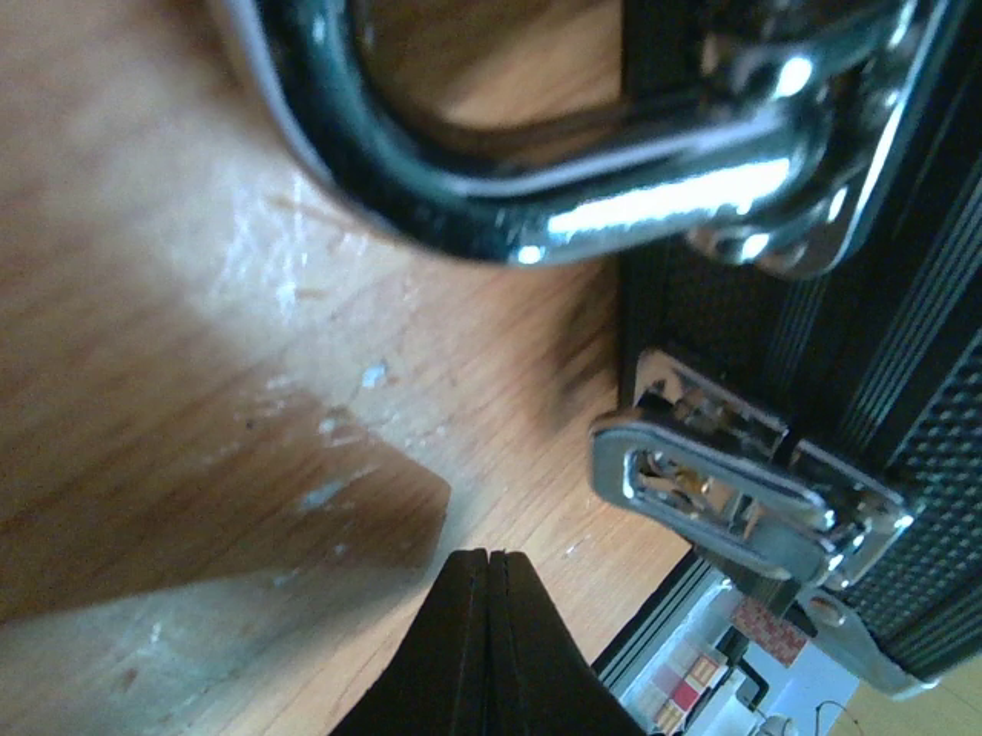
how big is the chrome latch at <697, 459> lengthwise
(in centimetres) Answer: 4.0
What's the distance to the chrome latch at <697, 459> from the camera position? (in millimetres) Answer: 81
